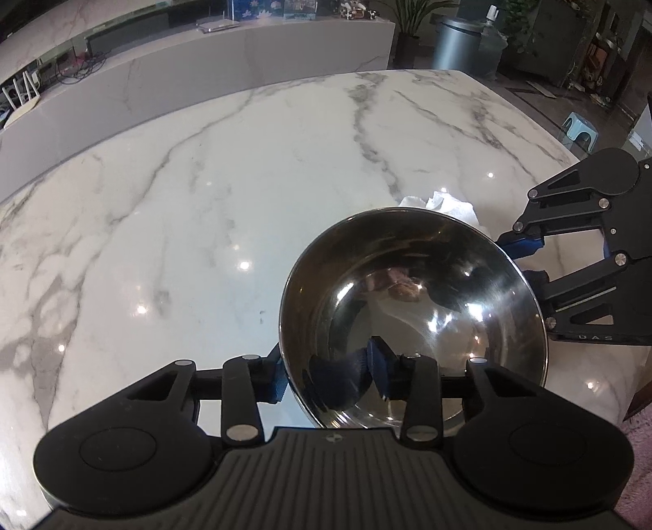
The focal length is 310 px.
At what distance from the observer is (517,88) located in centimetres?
170.2

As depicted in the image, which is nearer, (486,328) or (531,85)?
(486,328)

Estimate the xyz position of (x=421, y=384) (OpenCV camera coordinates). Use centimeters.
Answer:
(2.9, 3.6, 8.4)

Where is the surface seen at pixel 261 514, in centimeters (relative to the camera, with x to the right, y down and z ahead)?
(-1.1, 4.0, 3.6)

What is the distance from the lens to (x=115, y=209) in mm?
240

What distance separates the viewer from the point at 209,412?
0.521ft

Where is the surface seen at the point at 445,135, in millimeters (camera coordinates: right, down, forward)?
(149, -164, 342)

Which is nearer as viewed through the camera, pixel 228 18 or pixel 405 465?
pixel 405 465

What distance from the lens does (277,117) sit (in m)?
0.33

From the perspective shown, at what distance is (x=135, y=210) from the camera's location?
24.0 cm

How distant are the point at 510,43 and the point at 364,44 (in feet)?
4.54

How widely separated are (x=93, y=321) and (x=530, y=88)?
114.37 inches

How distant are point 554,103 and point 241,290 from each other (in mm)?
2871

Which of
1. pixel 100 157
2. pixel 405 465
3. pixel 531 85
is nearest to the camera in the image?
pixel 405 465

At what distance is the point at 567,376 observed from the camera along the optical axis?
180 millimetres

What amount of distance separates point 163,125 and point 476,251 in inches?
14.81

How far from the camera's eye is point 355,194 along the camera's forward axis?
265mm

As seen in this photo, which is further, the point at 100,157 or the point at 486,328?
the point at 100,157

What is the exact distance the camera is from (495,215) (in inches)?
10.59

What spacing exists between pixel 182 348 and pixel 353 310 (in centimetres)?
11.3

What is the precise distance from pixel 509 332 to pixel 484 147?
0.975ft

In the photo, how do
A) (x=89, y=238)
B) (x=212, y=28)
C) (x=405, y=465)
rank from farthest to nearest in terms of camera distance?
(x=212, y=28)
(x=89, y=238)
(x=405, y=465)

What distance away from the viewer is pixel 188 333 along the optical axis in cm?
18.4
